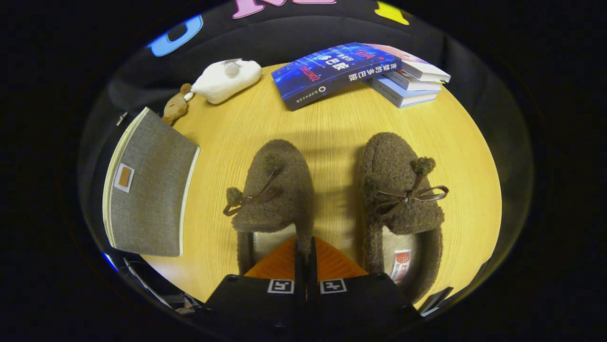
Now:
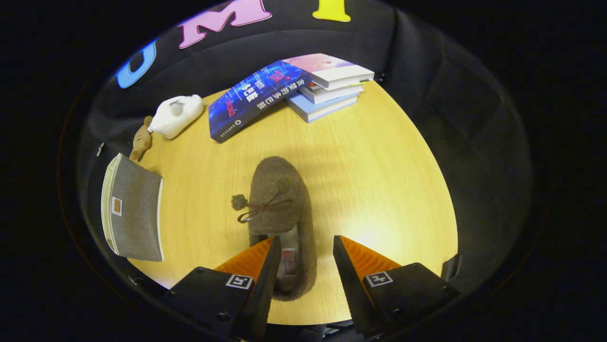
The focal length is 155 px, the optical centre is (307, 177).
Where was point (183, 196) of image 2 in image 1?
[228, 171]
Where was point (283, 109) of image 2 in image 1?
[367, 89]
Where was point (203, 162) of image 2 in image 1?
[264, 131]
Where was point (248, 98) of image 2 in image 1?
[336, 66]
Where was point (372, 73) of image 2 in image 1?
[448, 75]
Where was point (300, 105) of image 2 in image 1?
[392, 87]
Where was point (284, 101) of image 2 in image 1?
[369, 81]
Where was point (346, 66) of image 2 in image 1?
[425, 63]
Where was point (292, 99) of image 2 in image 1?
[381, 81]
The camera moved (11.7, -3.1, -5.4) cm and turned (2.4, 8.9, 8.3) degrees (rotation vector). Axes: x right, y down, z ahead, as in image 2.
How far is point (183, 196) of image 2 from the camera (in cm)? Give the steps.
Match in image 1: (228, 171)
Lens distortion: too large to triangulate
Estimated depth ≈ 28.1 cm
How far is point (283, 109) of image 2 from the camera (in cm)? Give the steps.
Match in image 1: (367, 89)
Lens distortion: too large to triangulate
Estimated depth ≈ 34.7 cm
